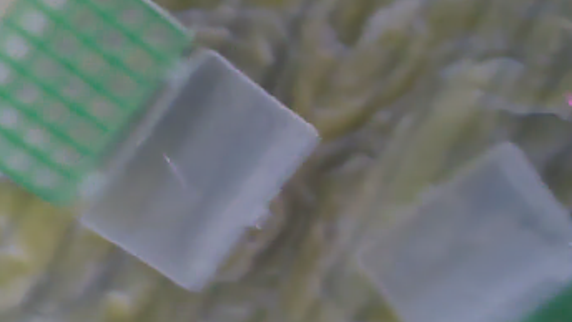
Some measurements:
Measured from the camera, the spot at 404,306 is 59.7 cm away.
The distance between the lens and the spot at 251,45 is 55.3 cm.
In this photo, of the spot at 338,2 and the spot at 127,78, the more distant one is the spot at 338,2.
